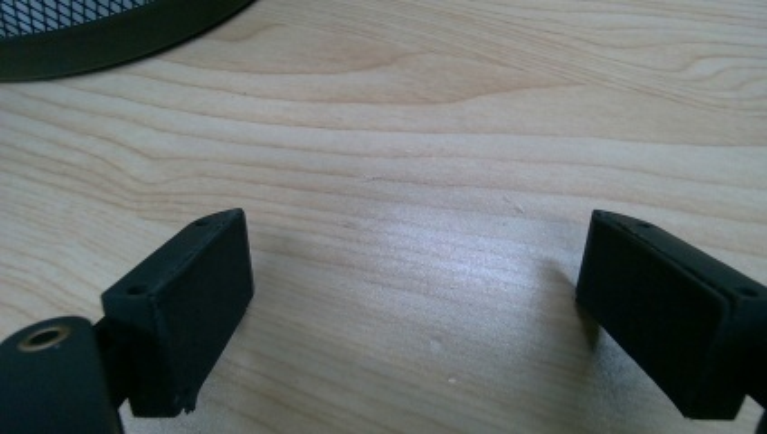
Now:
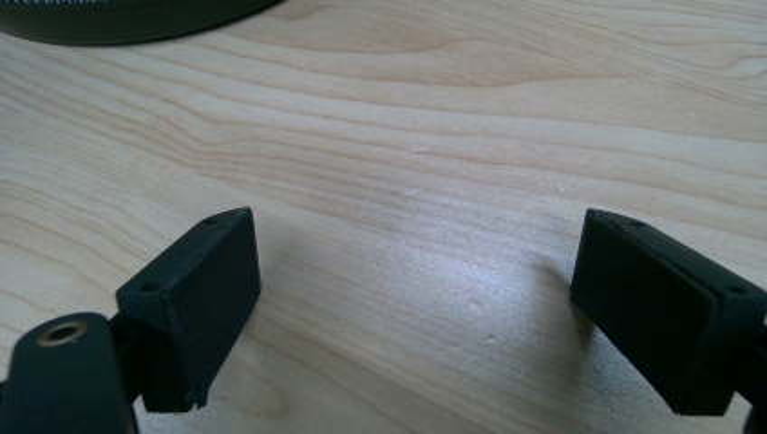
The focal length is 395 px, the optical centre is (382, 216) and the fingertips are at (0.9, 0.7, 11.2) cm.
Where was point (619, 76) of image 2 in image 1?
[576, 84]
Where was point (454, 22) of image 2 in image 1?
[406, 35]
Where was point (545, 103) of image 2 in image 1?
[502, 118]
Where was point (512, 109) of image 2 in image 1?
[469, 126]
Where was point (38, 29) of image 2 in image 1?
out of view
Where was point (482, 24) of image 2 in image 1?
[434, 36]
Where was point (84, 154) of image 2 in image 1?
[11, 203]
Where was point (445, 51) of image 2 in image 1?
[398, 67]
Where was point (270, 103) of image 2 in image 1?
[214, 135]
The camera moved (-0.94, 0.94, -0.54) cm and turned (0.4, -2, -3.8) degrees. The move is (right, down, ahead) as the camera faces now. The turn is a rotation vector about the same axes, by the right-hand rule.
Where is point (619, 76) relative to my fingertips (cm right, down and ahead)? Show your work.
Match in image 1: (576, 84)
Lens distortion: small
Without the rotation = (576, 84) rotated by (-0.4, 2, 3.8) degrees = (601, 98)
Shift in y = 98 - 76 = 22 px
Pixels from centre = 98 - 216 = -118 px
Depth = (focal length * move down - pixels from centre * move ahead) / shift = (395 * 0.94 - (-118) * (-0.54)) / 22 = (371.3 - 63.72) / 22 = 307.58 / 22 = 14.0 cm
Right of the camera = (x - centre x) * depth / focal length = (619 - 382) * 14.0 / 395 = 8.4 cm
Down from the camera = (y - centre y) * depth / focal length = (76 - 216) * 14.0 / 395 = -5.0 cm
From the fingertips = (right, down, depth) - fingertips = (8.4, -5.0, 14.0) - (0.9, 0.7, 11.2) = (7.5, -5.7, 2.8) cm
If I closed now, would that point be between the fingertips? no
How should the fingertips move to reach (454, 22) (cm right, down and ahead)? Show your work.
Match in image 1: (406, 35)
Lens distortion: small
Without the rotation = (406, 35) rotated by (-0.4, 2, 3.8) degrees = (432, 40)
Shift in x = 432 - 454 = -22 px
Pixels from centre = 432 - 382 = 50 px
Depth = (focal length * move right - pixels from centre * move ahead) / shift = (395 * (-0.94) - 50 * (-0.54)) / (-22) = (-371.3 - (-27)) / (-22) = -344.3 / (-22) = 15.7 cm
Right of the camera = (x - centre x) * depth / focal length = (454 - 382) * 15.7 / 395 = 2.9 cm
Down from the camera = (y - centre y) * depth / focal length = (22 - 216) * 15.7 / 395 = -7.7 cm
From the fingertips = (right, down, depth) - fingertips = (2.9, -7.7, 15.7) - (0.9, 0.7, 11.2) = (2.0, -8.4, 4.5) cm
If I closed now, would that point be between the fingertips? no
